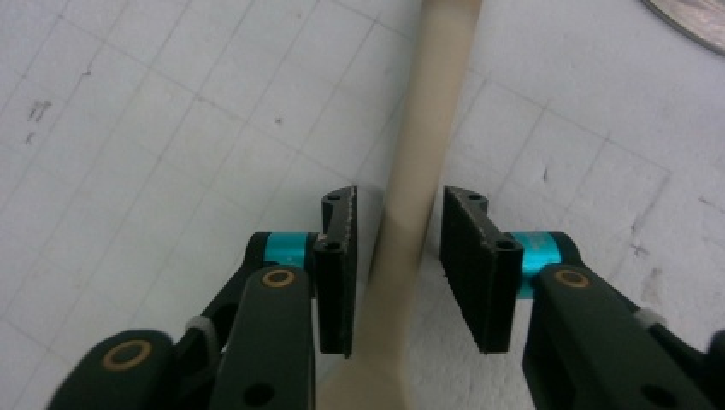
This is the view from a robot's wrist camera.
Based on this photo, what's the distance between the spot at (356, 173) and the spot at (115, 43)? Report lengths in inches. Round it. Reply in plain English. Somewhere around 4 in.
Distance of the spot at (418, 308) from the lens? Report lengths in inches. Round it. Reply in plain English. 4 in.
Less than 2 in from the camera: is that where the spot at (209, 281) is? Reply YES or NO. NO
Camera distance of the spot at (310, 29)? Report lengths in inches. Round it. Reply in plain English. Depth: 5 in.
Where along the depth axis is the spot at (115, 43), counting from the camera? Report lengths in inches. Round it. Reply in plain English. The depth is 5 in.
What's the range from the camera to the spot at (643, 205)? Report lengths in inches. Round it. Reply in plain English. Estimated at 4 in.
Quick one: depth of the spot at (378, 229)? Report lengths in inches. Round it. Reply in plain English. I'd say 4 in.
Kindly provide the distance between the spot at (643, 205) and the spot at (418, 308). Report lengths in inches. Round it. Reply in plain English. Roughly 3 in in a straight line.
